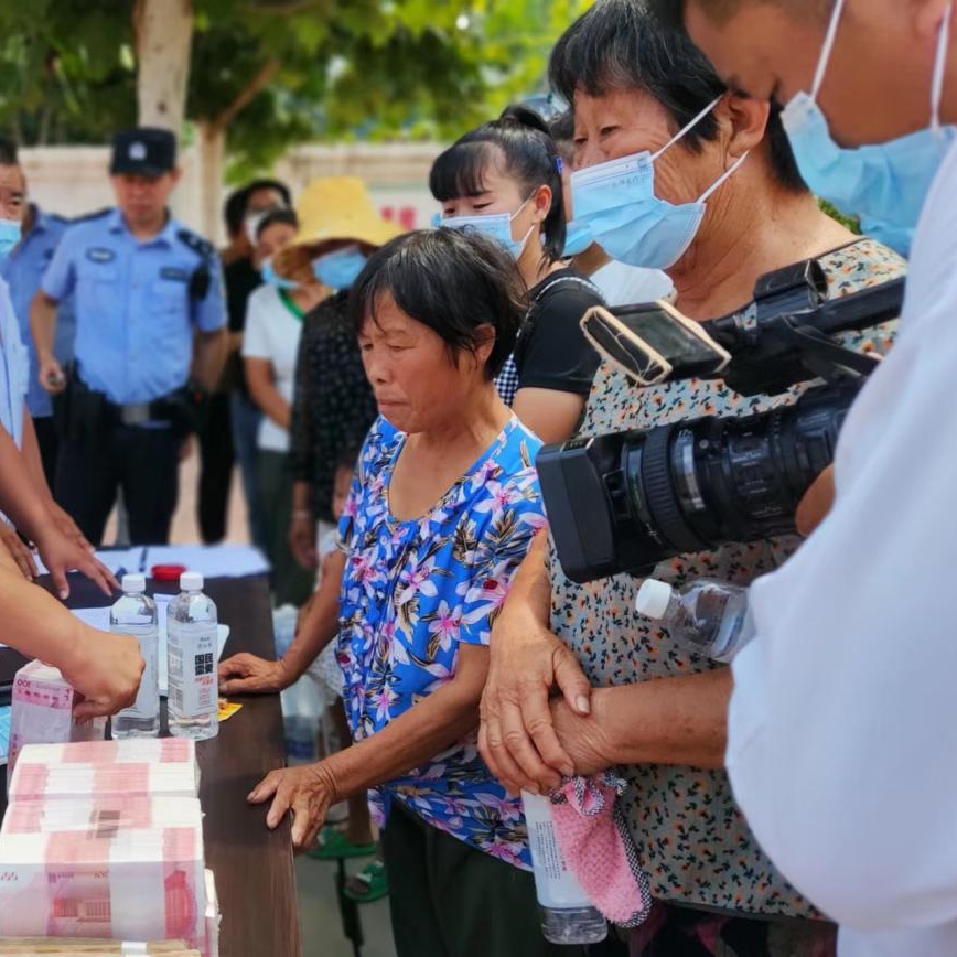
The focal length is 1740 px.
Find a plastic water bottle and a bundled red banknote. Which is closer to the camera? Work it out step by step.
Plastic water bottle: at (191, 663), depth ≈ 178.2 cm
Bundled red banknote: at (104, 846), depth ≈ 135.8 cm
Depths: 135.8 < 178.2
Closer to the camera: bundled red banknote
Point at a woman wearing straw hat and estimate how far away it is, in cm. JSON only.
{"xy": [326, 350], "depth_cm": 323.0}
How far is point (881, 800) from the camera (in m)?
1.044
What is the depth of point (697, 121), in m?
1.549
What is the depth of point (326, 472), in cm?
328.0
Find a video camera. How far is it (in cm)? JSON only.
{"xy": [712, 453], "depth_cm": 132.0}
